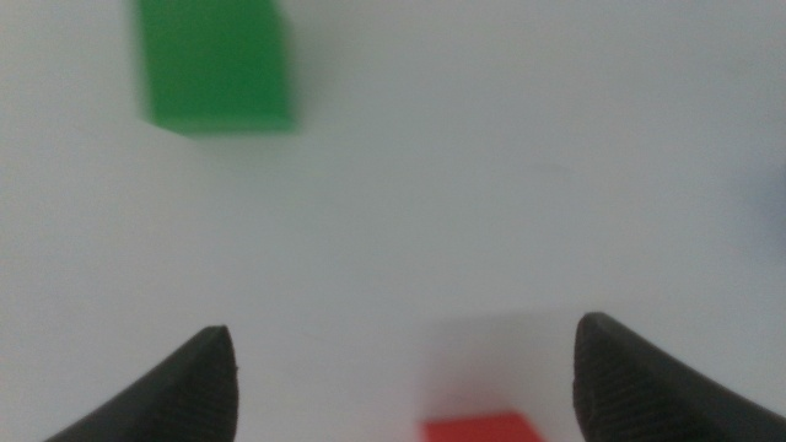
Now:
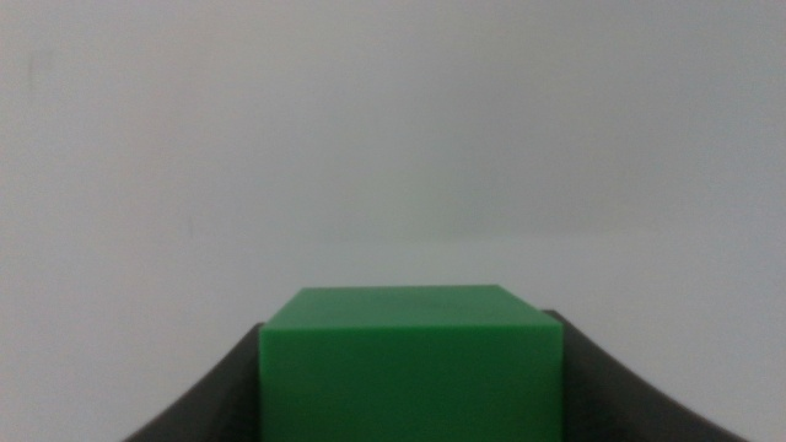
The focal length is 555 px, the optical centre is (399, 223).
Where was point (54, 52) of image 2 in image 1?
out of view
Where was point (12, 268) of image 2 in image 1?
out of view
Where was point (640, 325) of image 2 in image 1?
[459, 223]
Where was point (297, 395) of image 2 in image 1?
moved
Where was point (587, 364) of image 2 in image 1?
on the gripper
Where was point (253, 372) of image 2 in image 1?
on the gripper
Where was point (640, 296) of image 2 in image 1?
[458, 201]
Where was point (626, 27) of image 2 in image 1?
out of view
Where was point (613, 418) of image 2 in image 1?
on the gripper
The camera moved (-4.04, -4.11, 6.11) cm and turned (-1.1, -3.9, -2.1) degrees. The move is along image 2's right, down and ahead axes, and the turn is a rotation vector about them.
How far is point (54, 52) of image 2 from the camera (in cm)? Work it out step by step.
Same point in image 1: out of view, so can't triangulate
Depth ≈ 19.5 cm
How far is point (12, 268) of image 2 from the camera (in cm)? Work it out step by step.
Same point in image 1: out of view, so can't triangulate
Depth ≈ 19.9 cm
